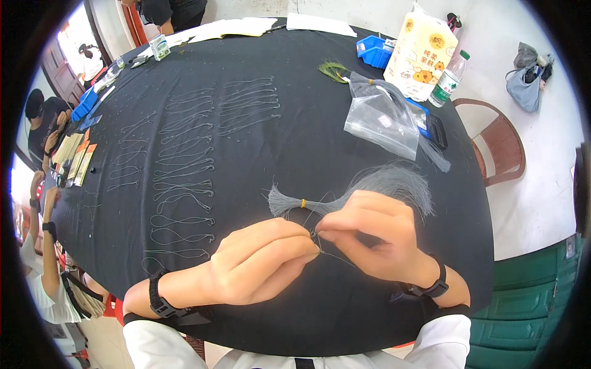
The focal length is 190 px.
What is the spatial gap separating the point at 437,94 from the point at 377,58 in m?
0.210

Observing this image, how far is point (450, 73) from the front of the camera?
32.2 cm

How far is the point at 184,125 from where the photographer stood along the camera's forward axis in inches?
13.07

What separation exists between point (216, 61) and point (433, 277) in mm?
699

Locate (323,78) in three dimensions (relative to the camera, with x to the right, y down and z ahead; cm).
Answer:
(5.8, -28.8, 42.3)

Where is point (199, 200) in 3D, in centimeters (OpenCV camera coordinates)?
(-16.8, 1.6, 28.1)

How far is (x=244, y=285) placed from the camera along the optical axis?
0.119 metres

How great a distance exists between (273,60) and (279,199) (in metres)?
0.410

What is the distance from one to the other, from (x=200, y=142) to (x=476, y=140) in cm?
129.1

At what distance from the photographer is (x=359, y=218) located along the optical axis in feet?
0.433

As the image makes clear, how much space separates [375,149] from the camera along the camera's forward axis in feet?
1.161

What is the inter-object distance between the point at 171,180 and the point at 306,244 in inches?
11.62

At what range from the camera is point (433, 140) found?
1.207 feet

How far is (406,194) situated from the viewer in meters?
0.322

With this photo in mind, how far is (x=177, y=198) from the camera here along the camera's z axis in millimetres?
275

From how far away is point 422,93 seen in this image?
406mm

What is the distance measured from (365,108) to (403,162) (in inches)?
5.32

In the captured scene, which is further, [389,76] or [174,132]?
[389,76]

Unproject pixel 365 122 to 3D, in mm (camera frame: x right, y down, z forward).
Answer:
(124, -130, 332)
